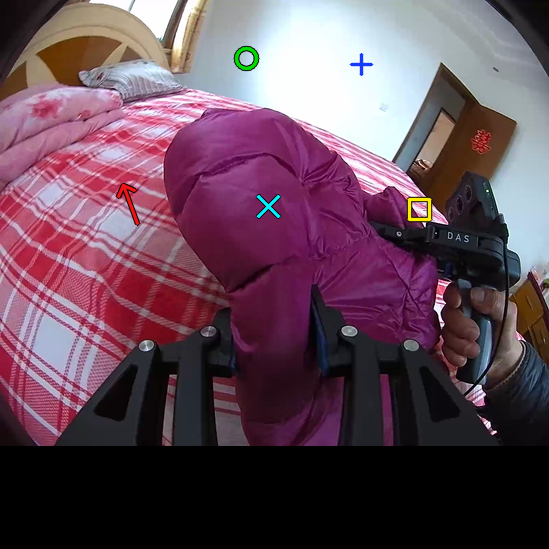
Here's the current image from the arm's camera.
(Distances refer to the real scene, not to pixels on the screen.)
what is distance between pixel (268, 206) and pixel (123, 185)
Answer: 292 mm
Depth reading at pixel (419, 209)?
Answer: 737 mm
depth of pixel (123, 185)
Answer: 264 mm
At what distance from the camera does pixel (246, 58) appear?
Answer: 1579 mm
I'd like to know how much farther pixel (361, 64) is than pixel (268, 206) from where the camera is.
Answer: 1423 mm
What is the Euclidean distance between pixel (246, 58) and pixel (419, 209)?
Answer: 2104 mm
